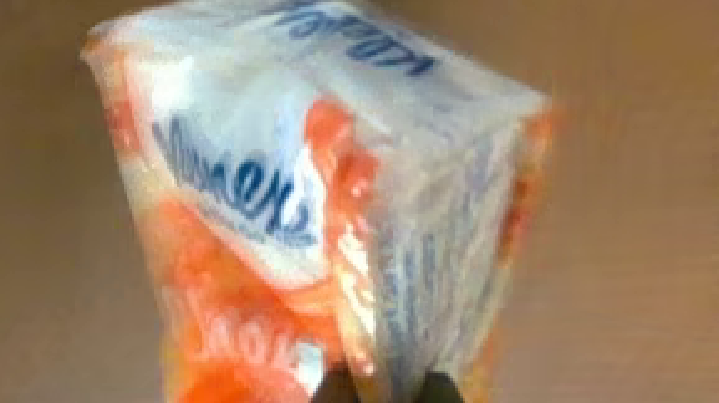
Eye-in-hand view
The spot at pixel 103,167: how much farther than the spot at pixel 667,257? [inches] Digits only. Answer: 3.4
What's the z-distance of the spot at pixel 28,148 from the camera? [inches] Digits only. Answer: 11.0
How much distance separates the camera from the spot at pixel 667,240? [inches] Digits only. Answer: 6.9
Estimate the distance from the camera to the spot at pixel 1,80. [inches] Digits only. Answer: 10.9
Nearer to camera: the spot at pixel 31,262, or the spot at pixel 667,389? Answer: spot at pixel 667,389
